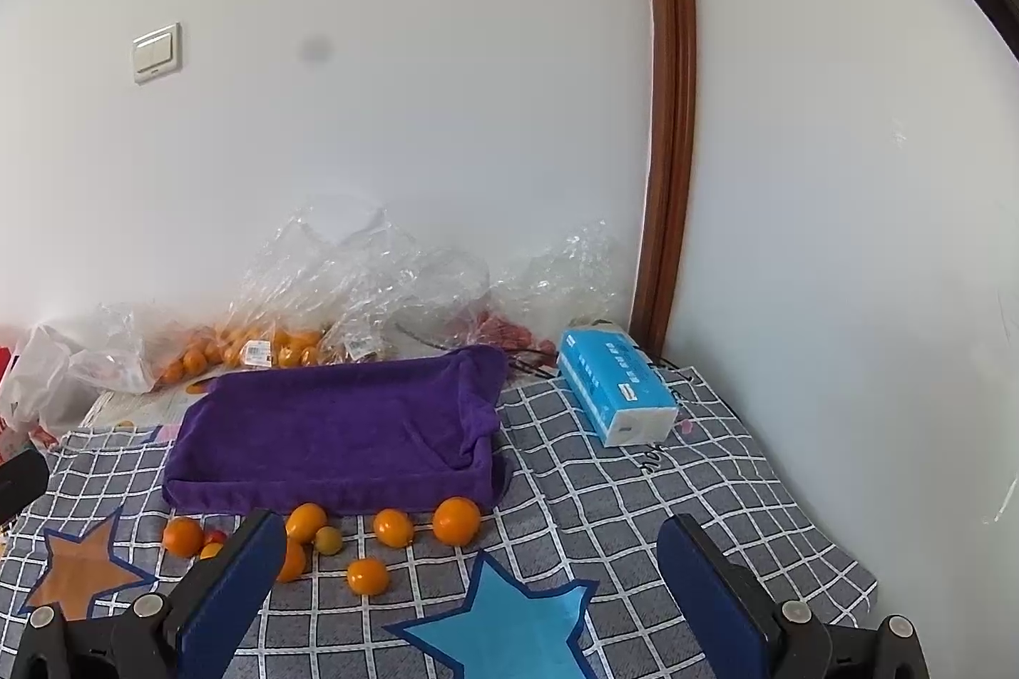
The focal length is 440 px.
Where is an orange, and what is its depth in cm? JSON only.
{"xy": [456, 516], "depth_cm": 35.2}
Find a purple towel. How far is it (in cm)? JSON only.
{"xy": [354, 438], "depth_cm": 47.1}
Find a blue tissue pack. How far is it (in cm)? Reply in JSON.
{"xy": [631, 409], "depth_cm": 42.6}
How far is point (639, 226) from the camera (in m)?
0.670
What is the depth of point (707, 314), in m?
0.597
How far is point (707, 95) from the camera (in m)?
0.468
